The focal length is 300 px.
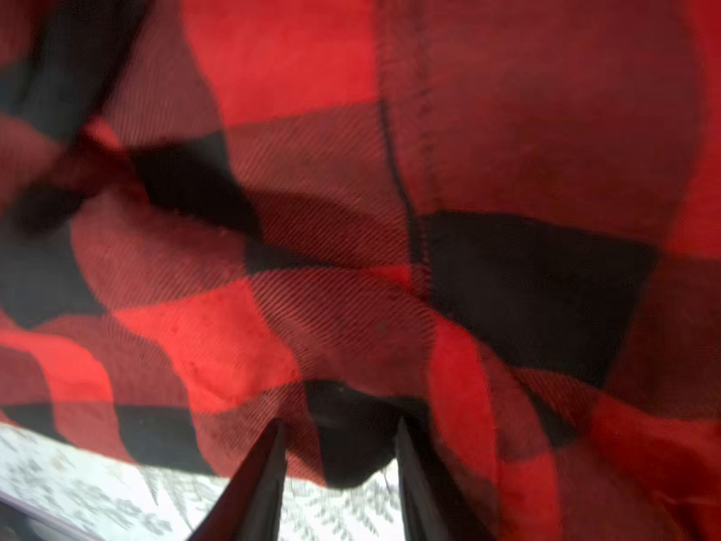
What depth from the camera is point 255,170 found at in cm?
7.3

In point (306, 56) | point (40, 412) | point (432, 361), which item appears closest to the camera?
point (306, 56)

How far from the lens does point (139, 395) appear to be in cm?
10.6

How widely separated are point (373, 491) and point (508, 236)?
0.328 feet

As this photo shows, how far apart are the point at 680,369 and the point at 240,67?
114mm

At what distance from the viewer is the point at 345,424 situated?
0.09 m

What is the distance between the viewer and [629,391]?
7.8 centimetres

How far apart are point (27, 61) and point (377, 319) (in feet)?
0.30

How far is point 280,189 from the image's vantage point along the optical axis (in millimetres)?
76

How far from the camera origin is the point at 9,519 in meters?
0.24

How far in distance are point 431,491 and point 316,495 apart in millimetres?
81

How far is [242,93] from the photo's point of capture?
6.4 cm

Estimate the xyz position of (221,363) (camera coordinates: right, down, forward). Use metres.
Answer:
(-0.042, 0.026, 0.089)

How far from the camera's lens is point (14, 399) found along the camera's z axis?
12.4cm

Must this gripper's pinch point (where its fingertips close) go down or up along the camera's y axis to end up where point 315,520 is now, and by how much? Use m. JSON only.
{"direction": "down", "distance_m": 0.053}

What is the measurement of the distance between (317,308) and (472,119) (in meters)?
0.05

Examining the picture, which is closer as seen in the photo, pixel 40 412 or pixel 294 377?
pixel 294 377

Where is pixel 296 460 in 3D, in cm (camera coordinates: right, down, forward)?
(-2.1, 5.7, 9.7)

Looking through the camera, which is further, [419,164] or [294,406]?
[294,406]

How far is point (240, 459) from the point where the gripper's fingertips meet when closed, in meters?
0.04

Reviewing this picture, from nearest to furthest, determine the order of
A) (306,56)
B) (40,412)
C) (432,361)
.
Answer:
(306,56) → (432,361) → (40,412)

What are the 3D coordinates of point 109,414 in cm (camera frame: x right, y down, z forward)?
(-9.9, 5.3, 11.5)

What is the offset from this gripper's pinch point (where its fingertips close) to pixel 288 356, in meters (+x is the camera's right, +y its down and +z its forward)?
(-0.014, -0.025, -0.008)

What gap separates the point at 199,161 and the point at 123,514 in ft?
0.79

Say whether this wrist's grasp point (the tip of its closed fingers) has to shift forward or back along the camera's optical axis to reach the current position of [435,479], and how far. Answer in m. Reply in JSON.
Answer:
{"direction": "back", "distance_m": 0.025}

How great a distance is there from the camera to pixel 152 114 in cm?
6.8

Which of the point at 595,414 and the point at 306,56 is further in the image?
the point at 595,414
